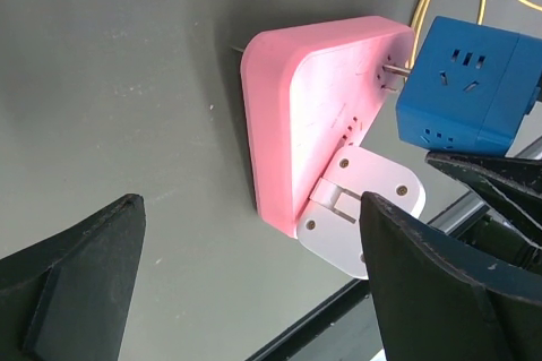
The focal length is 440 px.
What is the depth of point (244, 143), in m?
0.261
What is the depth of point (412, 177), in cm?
23.0
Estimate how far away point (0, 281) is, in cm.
7.7
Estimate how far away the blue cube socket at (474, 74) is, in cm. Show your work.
True size ≈ 6.6 cm
Edges: (452, 149), (488, 28)
Size in the image = √((488 - 452)² + (149 - 28)²) = 126 px
Depth = focal length · true size / size in the image = 440 · 6.6 / 126 = 23.0 cm
